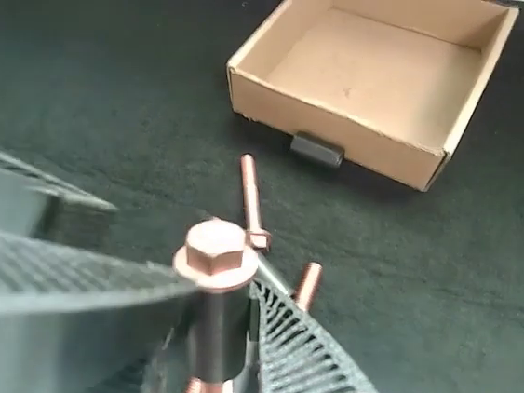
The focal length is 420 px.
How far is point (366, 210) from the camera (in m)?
0.279
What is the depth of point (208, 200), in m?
0.298
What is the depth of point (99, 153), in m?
0.336
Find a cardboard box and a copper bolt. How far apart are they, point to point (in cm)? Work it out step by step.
Cardboard box: pixel (380, 78), depth ≈ 33.2 cm
Copper bolt: pixel (260, 237), depth ≈ 26.3 cm
Difference in the image plane ≈ 15.7 cm
Depth difference = 33.2 − 26.3 = 6.9 cm
Total distance = √(difference in the image plane² + depth difference²) = √(15.7² + 6.9²) = 17.1 cm
